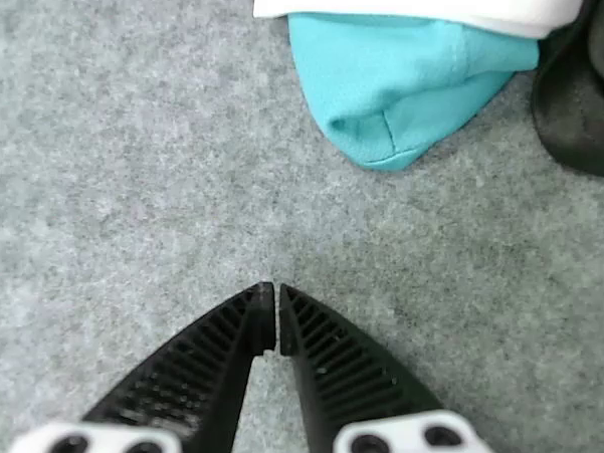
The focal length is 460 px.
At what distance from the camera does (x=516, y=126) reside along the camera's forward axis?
0.435 feet

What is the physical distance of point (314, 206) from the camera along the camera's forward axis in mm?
136

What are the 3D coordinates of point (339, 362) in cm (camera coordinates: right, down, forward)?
(0.8, 2.9, 9.7)

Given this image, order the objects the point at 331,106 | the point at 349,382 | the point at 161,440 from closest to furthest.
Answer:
the point at 161,440
the point at 349,382
the point at 331,106

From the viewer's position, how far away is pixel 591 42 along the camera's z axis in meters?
0.118

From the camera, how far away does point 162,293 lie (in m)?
0.139

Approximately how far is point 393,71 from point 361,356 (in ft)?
0.231

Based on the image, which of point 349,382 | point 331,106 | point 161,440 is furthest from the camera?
point 331,106

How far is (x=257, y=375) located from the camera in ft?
0.441

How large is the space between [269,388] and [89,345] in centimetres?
5.7

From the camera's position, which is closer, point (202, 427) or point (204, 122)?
point (202, 427)

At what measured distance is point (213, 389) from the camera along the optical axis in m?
0.089

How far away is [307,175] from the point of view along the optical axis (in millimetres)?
137

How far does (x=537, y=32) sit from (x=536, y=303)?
0.233 feet

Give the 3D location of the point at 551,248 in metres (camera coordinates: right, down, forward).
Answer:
(0.069, 0.006, 0.129)

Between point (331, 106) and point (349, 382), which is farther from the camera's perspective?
point (331, 106)

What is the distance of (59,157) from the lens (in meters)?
0.145

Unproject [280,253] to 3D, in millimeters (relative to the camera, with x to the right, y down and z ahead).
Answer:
(-6, 8, 136)

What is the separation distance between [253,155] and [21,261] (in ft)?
0.269

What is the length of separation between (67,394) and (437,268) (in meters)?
0.118

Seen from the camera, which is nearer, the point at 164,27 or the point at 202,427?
the point at 202,427

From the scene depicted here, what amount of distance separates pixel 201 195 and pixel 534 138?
0.323ft

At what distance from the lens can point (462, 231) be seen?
132mm
